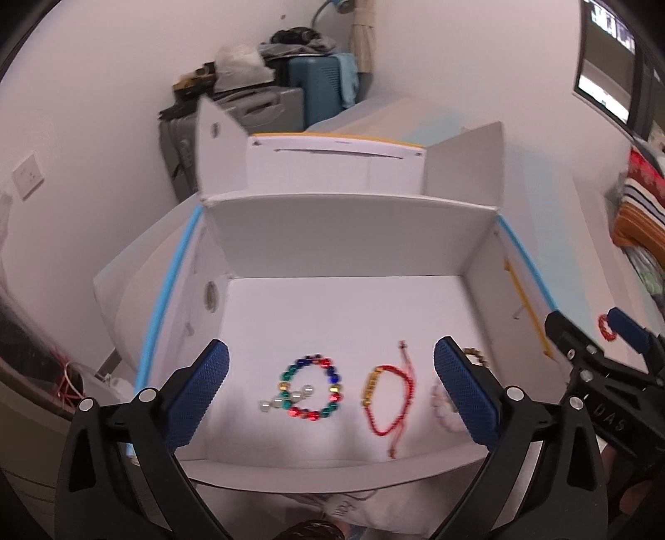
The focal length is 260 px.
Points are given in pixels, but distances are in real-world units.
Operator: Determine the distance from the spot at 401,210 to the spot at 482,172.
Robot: 15.1cm
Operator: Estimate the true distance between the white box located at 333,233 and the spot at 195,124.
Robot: 51.2cm
